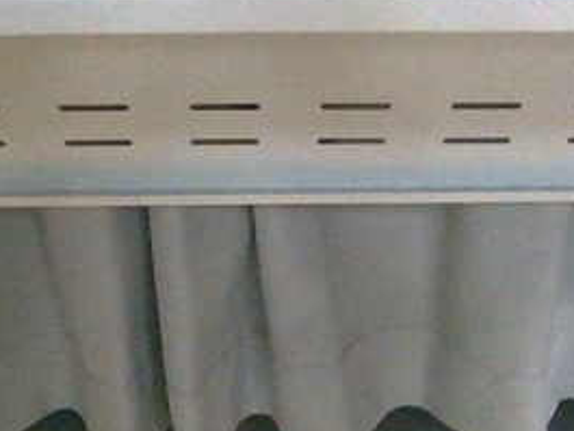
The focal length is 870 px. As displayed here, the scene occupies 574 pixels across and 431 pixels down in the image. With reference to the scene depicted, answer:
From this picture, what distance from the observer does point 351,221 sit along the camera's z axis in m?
0.791

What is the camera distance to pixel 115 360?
2.334ft

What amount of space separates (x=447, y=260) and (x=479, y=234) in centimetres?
4.1

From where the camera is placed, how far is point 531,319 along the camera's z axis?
29.00 inches

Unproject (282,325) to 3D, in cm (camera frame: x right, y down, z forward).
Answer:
(-0.5, 9.3, 73.0)

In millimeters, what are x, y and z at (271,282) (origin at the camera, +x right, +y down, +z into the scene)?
(-14, 56, 725)

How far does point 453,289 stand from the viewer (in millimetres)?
751

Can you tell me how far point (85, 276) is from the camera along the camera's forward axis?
690 mm

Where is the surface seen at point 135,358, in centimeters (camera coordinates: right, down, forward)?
(-12.8, 12.0, 71.7)

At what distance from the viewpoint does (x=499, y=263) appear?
71.9 centimetres

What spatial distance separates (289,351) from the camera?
0.733m

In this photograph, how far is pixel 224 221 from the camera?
2.250ft

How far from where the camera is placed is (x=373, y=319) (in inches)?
29.90
